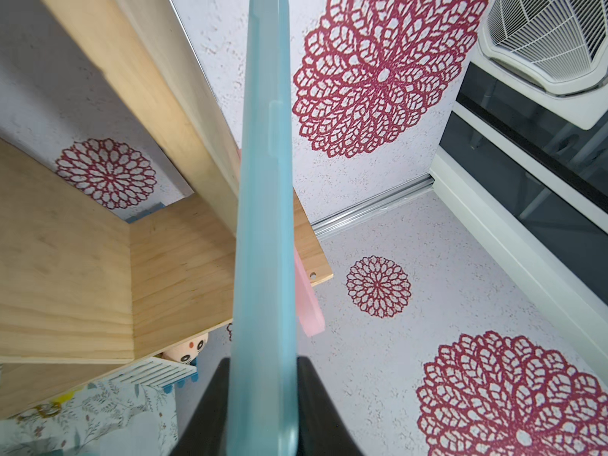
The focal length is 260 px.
In this picture, how far from the camera is the spot at 344,279? Tell me briefly. 786 millimeters.
Report the point-to-point distance between the spot at 422,353 and the spot at 301,428. Tell me briefly. Just about 722 millimeters.
What is the depth value of the spot at 106,206? Tell me briefly. Depth: 503 millimeters.
How much distance separates the camera from the spot at 301,428? Tell me briefly. I'd estimate 67 millimeters.
How much greater is the camera distance to the spot at 422,353 than to the spot at 262,34? Tell me briefly. Estimated 576 millimeters.
